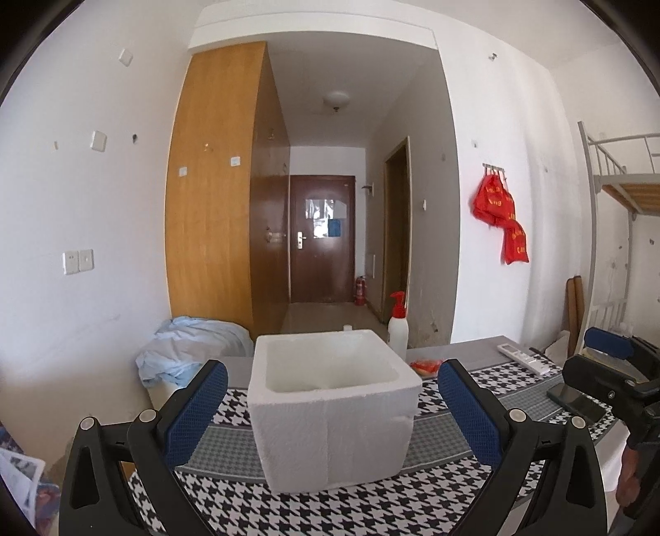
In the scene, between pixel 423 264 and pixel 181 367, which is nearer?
pixel 181 367

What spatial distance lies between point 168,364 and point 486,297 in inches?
75.62

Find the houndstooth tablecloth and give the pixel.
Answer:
[371,507]

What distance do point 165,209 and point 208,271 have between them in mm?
518

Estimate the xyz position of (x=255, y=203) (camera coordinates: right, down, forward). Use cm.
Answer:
(-49.4, -54.1, 154.3)

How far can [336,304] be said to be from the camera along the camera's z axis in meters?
3.980

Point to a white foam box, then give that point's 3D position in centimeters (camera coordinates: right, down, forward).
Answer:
[330, 408], at (-0.1, 11.4, 21.9)

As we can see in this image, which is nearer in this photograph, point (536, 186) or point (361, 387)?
point (361, 387)

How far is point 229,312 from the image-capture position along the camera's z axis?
1.486 metres

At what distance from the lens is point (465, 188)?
1.344m

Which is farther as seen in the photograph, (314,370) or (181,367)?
(181,367)

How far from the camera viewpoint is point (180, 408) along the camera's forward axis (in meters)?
0.069

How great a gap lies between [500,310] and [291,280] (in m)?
3.095

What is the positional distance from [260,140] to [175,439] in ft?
6.057

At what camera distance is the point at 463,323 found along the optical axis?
1511mm

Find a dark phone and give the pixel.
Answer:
(575, 397)

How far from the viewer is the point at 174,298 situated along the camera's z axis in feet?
4.707

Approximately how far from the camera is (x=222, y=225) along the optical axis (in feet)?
4.528

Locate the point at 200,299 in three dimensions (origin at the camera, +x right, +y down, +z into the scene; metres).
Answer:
(-0.828, 0.083, 1.454)

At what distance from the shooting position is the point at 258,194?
1601mm
